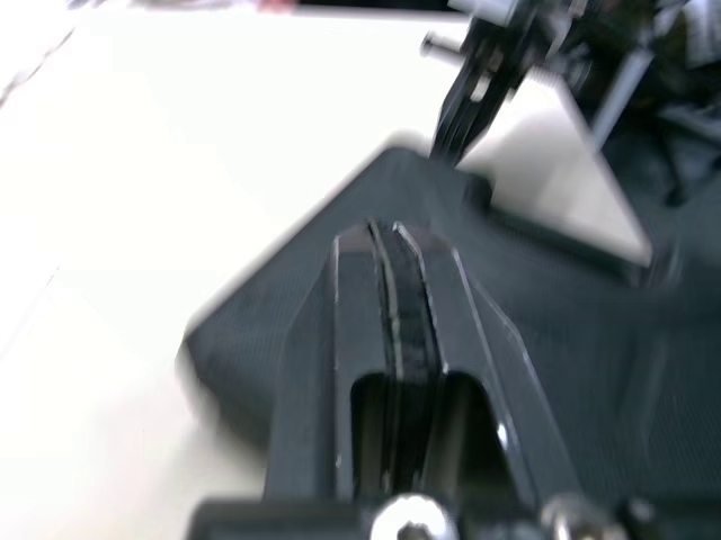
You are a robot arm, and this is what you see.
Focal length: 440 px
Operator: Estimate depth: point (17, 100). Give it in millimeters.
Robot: 362 millimeters
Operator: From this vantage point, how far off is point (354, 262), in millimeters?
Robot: 70 millimeters
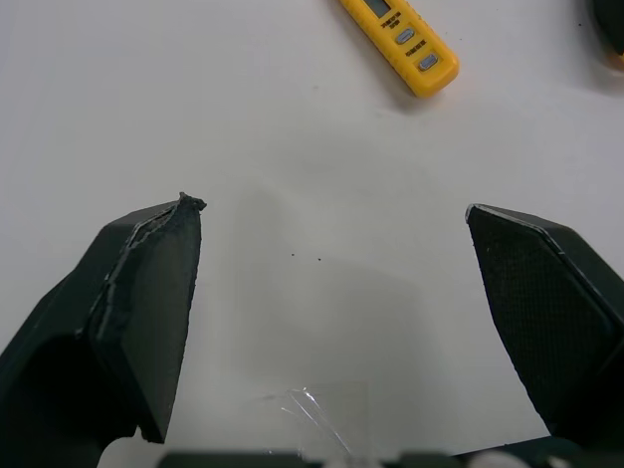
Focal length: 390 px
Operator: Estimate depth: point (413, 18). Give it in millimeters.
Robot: 143 millimeters
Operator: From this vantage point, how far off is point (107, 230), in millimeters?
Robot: 68 millimeters
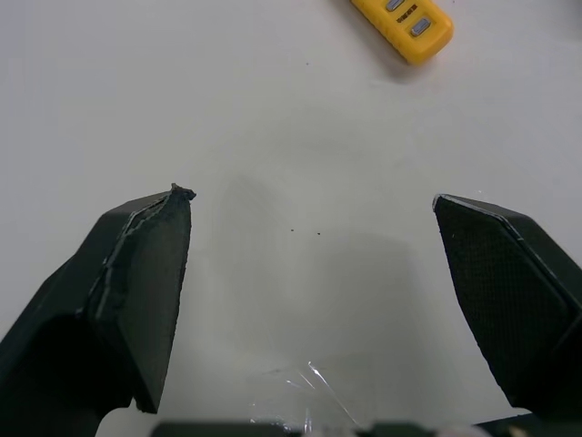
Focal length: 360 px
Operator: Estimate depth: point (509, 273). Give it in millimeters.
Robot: 67 millimeters
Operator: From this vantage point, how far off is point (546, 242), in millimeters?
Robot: 65 millimeters
